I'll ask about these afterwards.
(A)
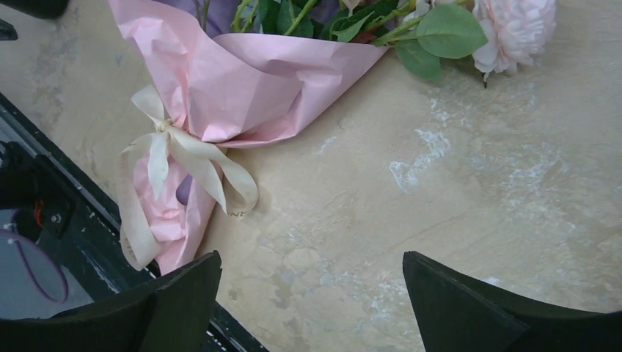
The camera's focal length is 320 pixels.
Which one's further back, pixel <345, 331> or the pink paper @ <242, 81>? pixel <345, 331>
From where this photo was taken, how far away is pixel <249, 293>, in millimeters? 363 millimetres
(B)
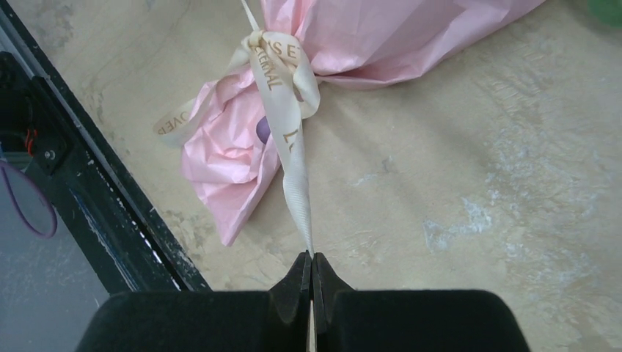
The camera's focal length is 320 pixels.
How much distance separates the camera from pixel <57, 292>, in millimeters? 490 millimetres
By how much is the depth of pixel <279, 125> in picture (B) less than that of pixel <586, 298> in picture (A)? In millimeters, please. 76 millimetres
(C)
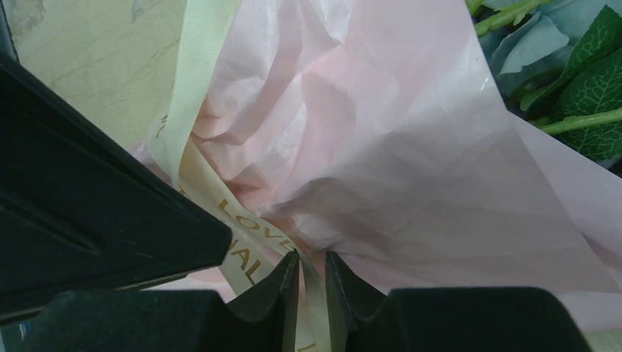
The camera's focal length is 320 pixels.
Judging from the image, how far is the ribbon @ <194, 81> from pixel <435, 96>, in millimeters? 101 millimetres
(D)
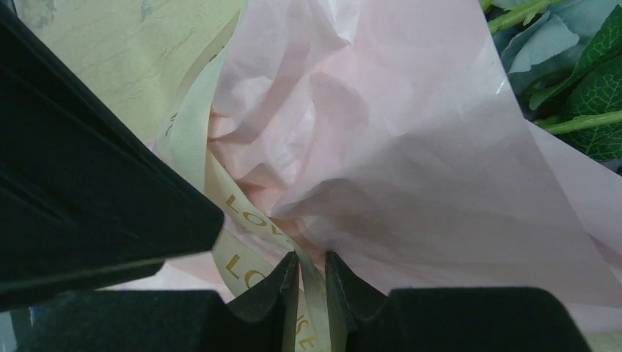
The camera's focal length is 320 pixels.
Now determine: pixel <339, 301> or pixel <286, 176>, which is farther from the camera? pixel <286, 176>
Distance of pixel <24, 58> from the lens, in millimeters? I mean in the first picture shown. 533 millimetres
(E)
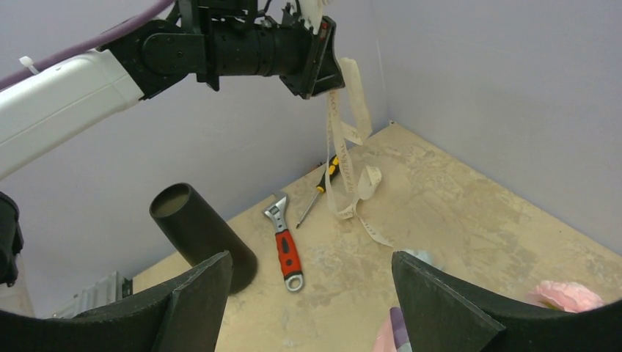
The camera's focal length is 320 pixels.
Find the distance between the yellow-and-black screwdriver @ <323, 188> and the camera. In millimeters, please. 686 millimetres
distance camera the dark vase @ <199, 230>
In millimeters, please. 474 millimetres
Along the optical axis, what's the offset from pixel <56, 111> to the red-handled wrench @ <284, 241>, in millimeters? 347 millimetres
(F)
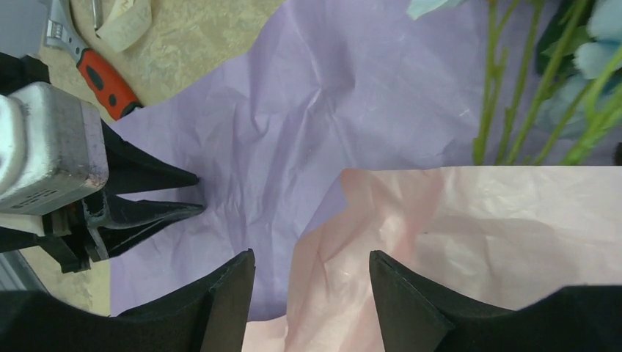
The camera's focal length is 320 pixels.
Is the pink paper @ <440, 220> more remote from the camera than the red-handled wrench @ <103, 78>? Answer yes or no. no
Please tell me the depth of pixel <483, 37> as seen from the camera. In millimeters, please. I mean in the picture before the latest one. 455 millimetres
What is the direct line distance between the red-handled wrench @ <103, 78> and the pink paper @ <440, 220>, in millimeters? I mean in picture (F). 360 millimetres
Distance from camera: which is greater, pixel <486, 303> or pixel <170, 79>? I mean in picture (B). pixel <170, 79>
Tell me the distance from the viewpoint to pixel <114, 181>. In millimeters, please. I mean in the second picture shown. 432 millimetres
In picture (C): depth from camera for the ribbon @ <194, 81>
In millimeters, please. 131 millimetres
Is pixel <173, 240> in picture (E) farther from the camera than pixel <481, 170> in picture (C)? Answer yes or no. yes
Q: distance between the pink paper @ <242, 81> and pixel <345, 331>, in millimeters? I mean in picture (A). 255 millimetres
